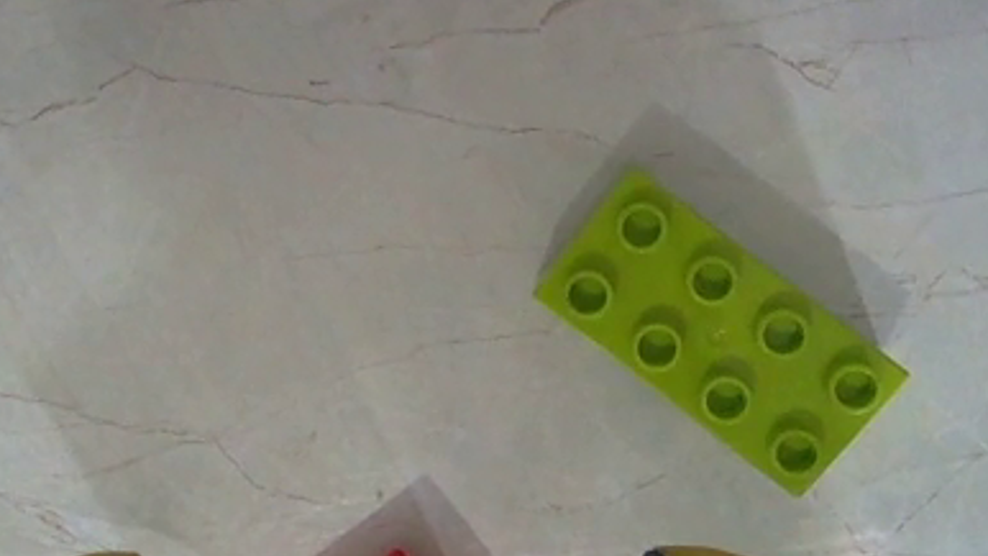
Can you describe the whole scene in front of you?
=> A lime green toy brick with two rows of four round studs lies at an angle on a pale surface, casting a soft shadow. At the bottom edge, a small bit of something red and its shadow are just in view between two yellowish tips that look like my gripper's fingers. The rest of the surface is clear.
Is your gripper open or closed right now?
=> It looks open.
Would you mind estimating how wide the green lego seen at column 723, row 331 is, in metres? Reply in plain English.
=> Somewhere near 0.03 m.
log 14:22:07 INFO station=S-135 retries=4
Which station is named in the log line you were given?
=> S-135
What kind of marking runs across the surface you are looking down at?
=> Thin, dark, crack-like veins
